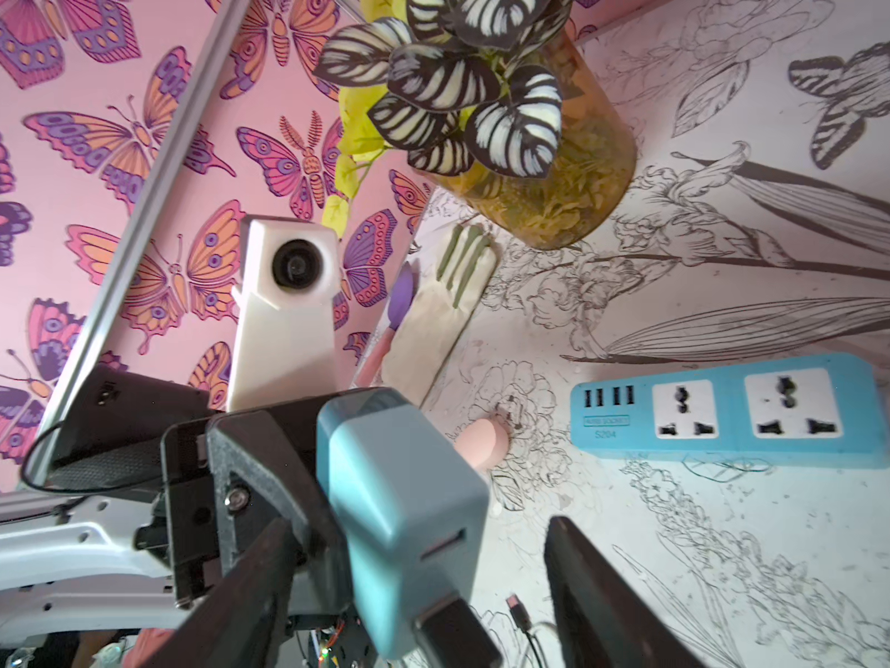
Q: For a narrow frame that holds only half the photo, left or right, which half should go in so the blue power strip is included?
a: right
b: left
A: a: right
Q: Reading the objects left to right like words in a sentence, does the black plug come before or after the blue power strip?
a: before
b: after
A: a: before
